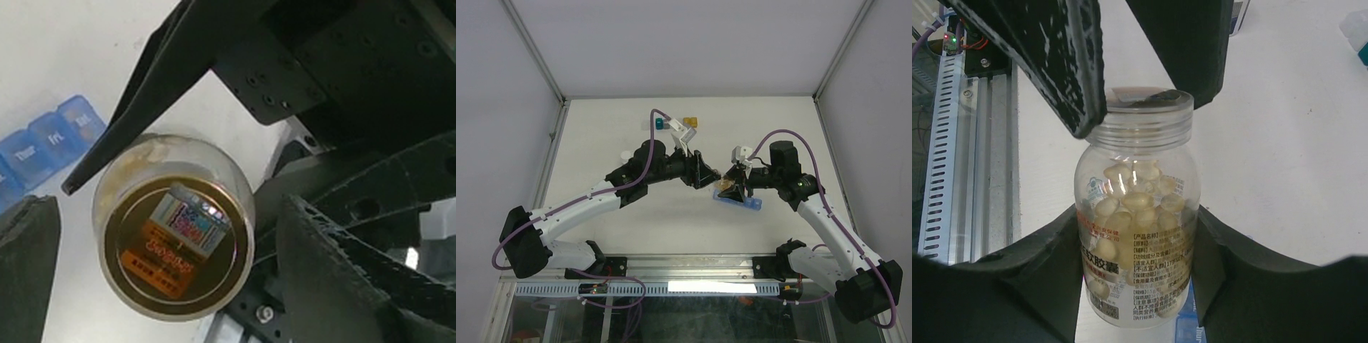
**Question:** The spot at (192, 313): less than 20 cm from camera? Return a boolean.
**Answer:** true

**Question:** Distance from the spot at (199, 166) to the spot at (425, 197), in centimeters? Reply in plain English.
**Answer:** The vector from the spot at (425, 197) to the spot at (199, 166) has a length of 7.2 cm.

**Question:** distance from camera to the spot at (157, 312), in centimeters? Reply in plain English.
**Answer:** Along the camera's viewing axis, the spot at (157, 312) is 15.1 cm out.

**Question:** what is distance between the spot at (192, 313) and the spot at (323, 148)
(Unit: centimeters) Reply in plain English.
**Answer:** The spot at (192, 313) and the spot at (323, 148) sit about 10.6 cm from each other.

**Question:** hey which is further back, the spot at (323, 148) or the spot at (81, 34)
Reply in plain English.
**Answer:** Of the two, the spot at (323, 148) and the spot at (81, 34), the farther is the spot at (81, 34).

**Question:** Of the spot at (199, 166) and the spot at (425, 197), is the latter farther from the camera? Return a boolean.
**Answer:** true

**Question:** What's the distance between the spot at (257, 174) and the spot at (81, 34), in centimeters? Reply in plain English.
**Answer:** Measured in 3D, the distance from the spot at (257, 174) to the spot at (81, 34) is 20.4 cm.

